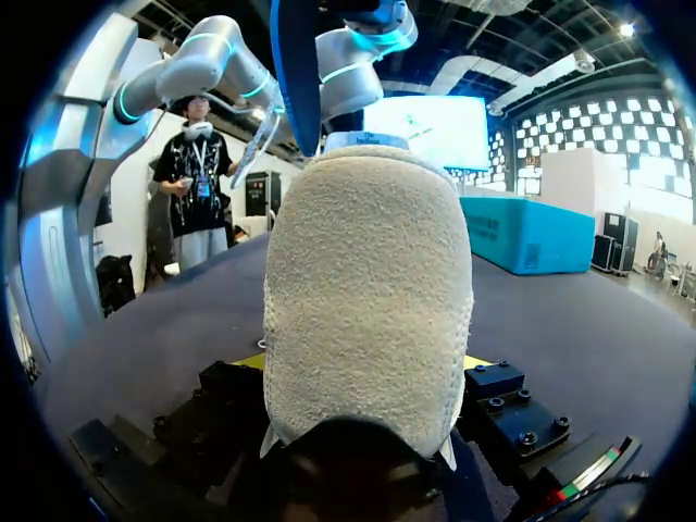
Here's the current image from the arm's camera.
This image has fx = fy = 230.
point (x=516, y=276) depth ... 34.8 centimeters.
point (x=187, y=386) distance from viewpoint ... 10.9 centimeters.
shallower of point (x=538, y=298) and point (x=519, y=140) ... Point (x=538, y=298).
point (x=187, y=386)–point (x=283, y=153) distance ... 656.1 centimeters.
